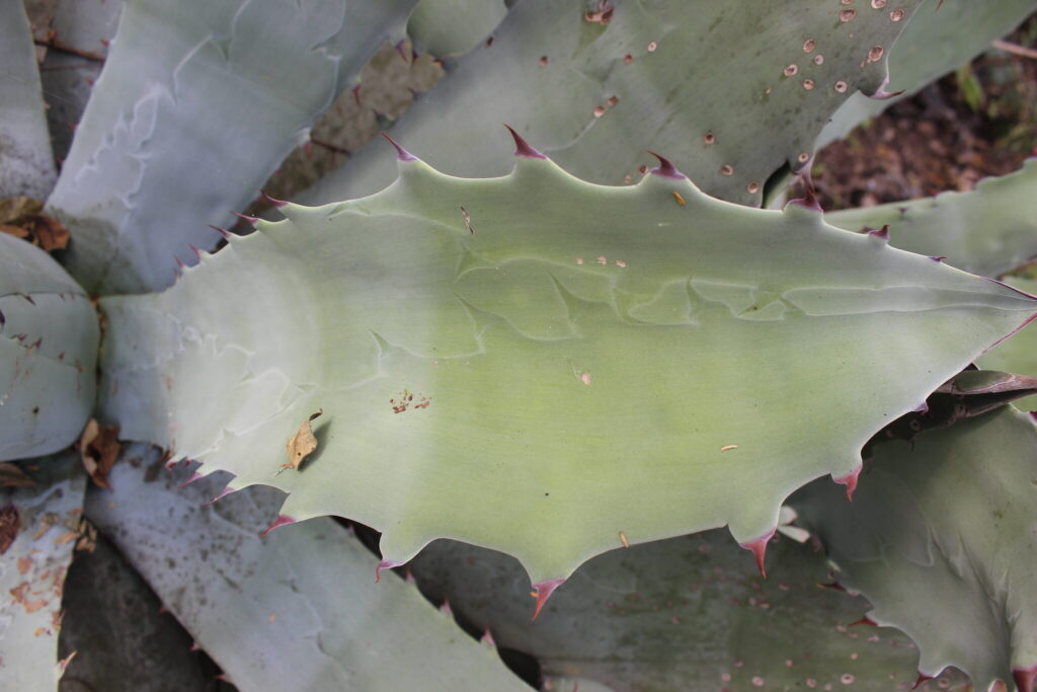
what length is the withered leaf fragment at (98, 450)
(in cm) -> Roughly 2.4 cm.
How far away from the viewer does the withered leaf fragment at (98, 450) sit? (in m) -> Roughly 0.370 m.
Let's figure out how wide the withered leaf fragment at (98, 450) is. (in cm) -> Roughly 1.5 cm.
